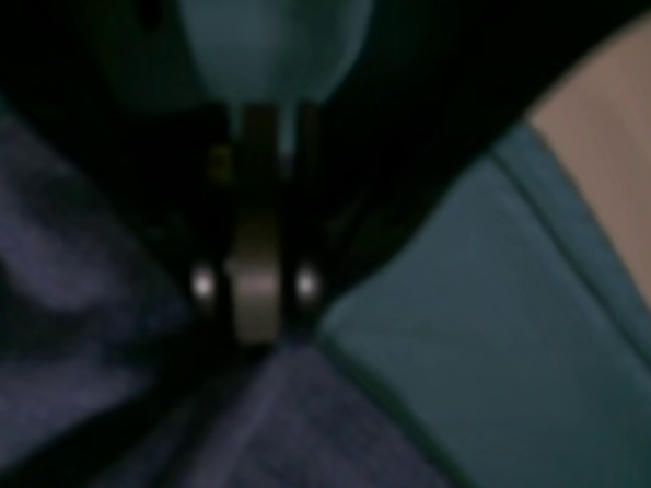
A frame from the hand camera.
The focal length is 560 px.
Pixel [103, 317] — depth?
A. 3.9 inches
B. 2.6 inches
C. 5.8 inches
C.
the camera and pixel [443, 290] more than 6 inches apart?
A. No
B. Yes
B.
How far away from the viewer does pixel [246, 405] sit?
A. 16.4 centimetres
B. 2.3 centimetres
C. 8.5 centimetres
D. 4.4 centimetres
A.
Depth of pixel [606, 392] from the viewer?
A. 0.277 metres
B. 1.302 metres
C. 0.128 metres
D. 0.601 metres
A.
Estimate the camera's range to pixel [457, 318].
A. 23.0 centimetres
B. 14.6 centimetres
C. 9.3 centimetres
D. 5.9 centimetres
A.
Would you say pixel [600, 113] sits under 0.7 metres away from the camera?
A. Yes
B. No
A.
